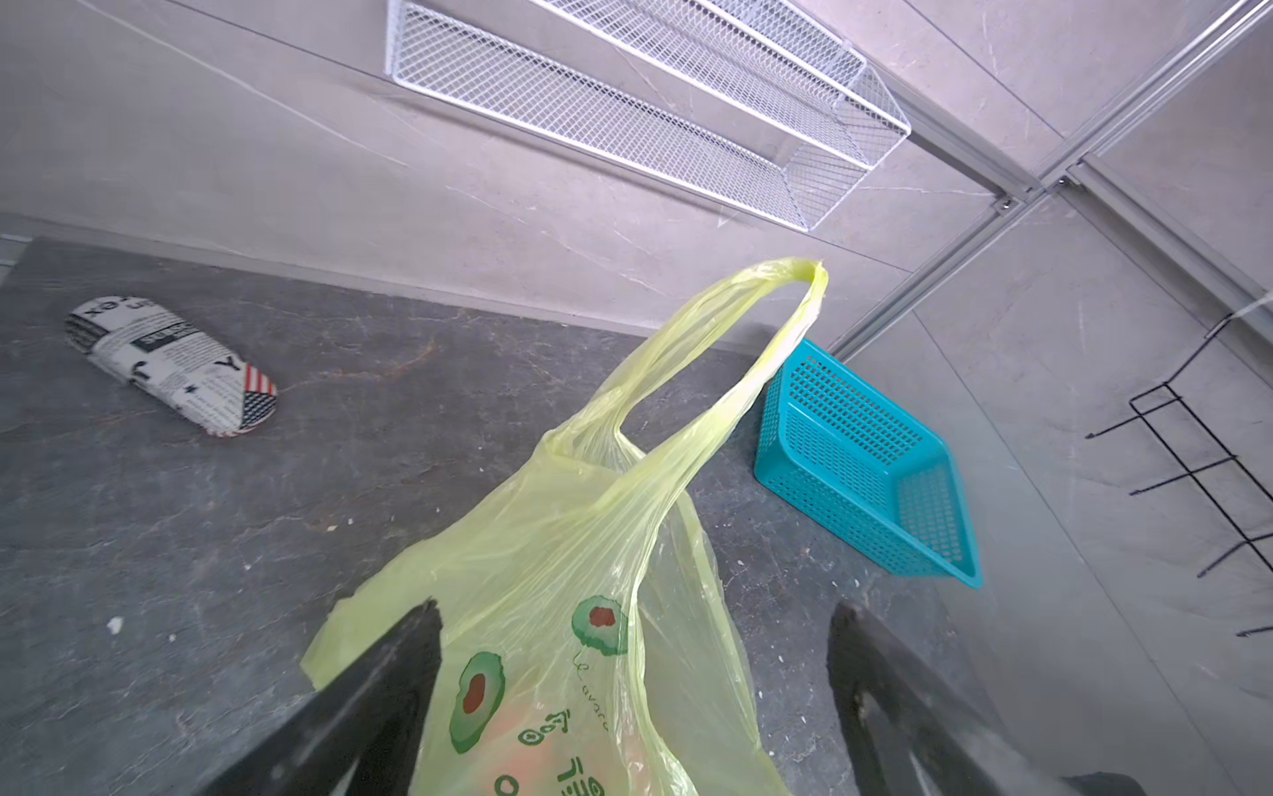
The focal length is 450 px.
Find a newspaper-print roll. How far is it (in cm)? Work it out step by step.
Location: (143, 343)
Endpoints: (152, 394), (193, 326)
Span in the image = √((193 − 152)² + (394 − 326)²) = 79 px
True span ≈ 6.7 cm
Depth = focal length × true span / span in the image = 450 × 6.7 / 79 = 38.2 cm
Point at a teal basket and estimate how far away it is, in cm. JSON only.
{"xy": [850, 460], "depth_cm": 80.2}
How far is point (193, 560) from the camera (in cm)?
34.2
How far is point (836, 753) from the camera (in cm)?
49.3
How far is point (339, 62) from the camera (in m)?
0.390
